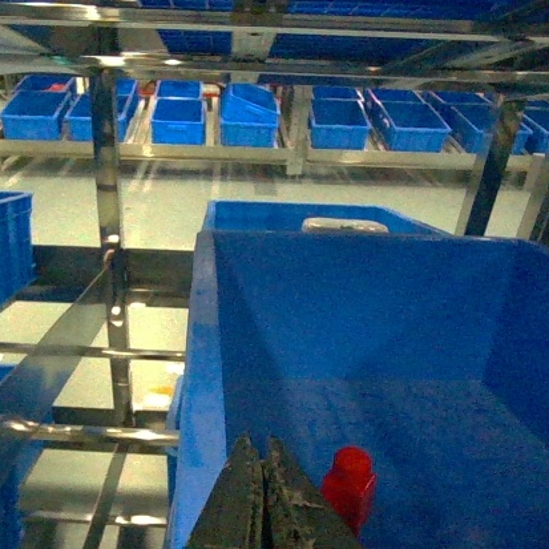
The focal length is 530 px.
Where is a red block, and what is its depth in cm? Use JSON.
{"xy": [348, 485], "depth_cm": 37.0}
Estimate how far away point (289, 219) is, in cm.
96.1
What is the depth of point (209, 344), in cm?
29.1
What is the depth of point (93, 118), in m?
0.88
